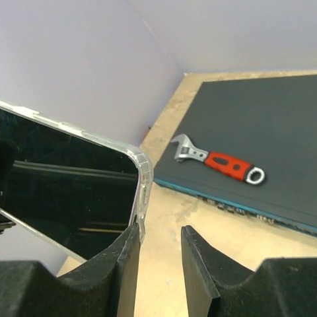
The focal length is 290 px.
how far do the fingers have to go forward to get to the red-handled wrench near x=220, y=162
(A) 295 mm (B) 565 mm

A

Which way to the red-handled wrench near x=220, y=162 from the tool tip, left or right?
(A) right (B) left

A

